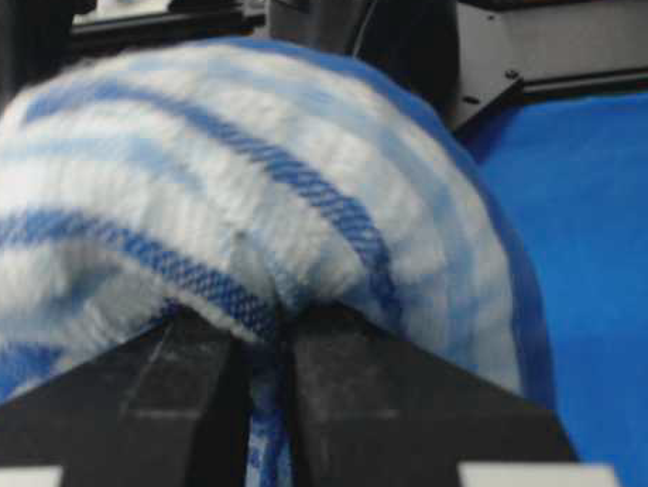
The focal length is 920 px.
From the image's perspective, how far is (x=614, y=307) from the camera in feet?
1.656

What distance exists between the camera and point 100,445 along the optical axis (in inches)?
3.18

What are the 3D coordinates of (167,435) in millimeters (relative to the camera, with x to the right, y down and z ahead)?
(-14, 18, 83)

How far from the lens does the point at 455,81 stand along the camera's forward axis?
67.3 centimetres

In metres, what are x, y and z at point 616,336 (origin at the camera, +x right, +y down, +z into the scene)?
(0.153, 0.049, 0.489)

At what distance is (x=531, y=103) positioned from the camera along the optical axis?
677 mm

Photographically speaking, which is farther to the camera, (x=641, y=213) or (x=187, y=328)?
(x=641, y=213)

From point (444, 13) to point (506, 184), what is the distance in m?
0.126

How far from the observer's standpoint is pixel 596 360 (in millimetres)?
477

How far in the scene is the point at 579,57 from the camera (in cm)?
72.5

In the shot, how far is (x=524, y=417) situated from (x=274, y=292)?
4.2 cm

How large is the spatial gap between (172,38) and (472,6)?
10.47 inches

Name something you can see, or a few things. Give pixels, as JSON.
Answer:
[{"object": "fabric", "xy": [206, 215]}]

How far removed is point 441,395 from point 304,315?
0.036 meters

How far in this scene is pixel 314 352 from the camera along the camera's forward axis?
0.110 metres

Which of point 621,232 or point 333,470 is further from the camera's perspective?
point 621,232

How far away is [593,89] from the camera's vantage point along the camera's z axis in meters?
0.677

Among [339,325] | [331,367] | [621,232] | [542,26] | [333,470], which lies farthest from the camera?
[542,26]
